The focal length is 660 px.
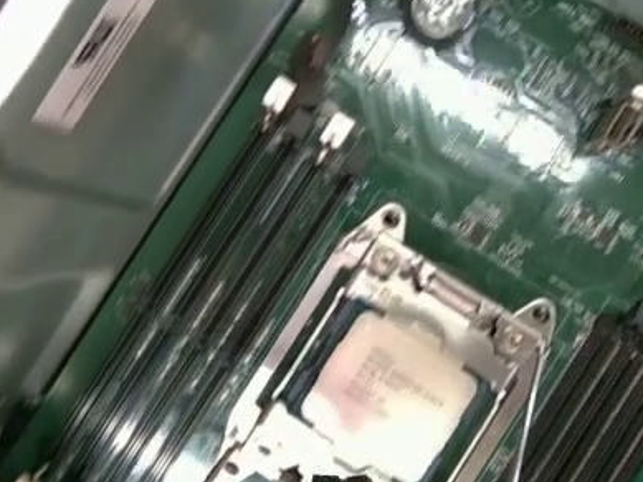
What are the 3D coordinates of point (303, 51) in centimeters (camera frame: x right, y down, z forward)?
(-0.6, -5.7, 19.6)

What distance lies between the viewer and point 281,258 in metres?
0.211

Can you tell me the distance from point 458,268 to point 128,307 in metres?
0.107

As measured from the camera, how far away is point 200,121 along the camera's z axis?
7.80 inches

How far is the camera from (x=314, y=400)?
0.670ft

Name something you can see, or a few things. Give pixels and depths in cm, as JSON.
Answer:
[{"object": "cpu cover", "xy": [465, 299], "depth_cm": 20.9}]

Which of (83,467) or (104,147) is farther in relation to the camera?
(83,467)

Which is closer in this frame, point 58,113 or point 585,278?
point 58,113

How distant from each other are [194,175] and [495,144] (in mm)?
97

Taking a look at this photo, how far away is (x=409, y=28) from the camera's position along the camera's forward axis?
213 mm

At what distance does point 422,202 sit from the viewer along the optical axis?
0.214 m

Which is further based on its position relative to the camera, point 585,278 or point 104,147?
point 585,278

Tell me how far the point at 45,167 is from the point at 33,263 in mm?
34

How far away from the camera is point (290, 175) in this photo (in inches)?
8.26

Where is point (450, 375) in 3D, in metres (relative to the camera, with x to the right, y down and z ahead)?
(0.039, 0.041, 0.206)

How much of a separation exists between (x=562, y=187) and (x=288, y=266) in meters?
0.091

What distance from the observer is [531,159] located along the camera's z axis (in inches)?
8.52

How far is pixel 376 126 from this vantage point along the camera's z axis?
0.214 meters
